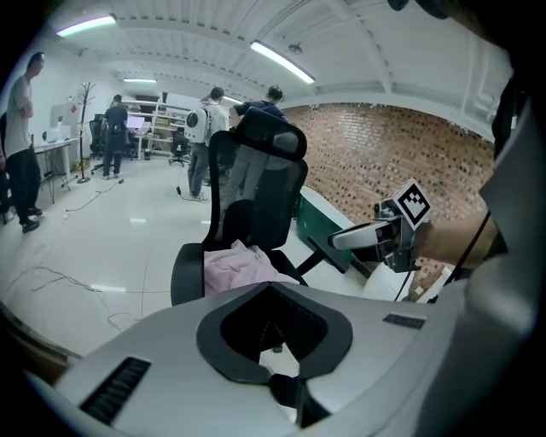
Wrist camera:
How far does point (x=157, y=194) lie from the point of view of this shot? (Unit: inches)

~64.3 inches.

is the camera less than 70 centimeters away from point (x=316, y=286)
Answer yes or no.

No.

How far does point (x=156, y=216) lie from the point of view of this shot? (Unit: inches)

~49.4 inches.

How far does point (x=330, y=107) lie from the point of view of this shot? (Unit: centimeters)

~202.0 centimeters.

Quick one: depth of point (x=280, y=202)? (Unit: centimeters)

~67.6 centimeters.

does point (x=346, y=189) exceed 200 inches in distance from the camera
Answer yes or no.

No.

